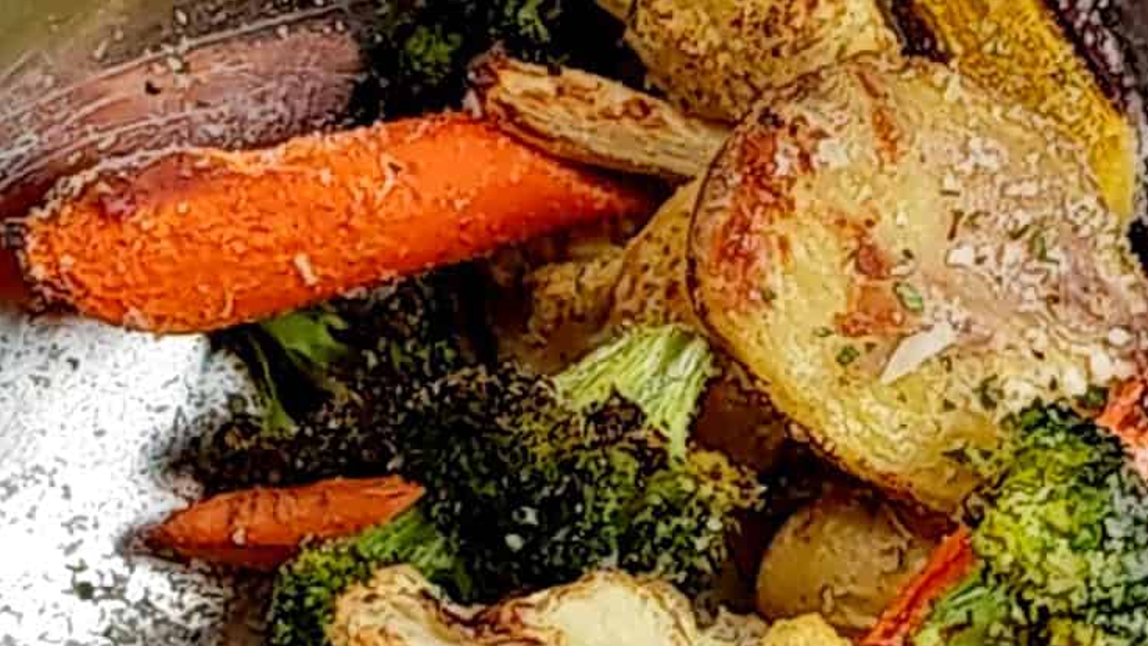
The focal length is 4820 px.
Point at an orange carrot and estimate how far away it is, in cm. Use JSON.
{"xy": [301, 222], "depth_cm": 53.3}
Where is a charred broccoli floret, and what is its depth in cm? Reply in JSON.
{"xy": [529, 496], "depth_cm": 51.3}
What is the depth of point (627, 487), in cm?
51.3
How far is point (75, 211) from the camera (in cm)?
53.4
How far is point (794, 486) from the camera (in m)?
0.537
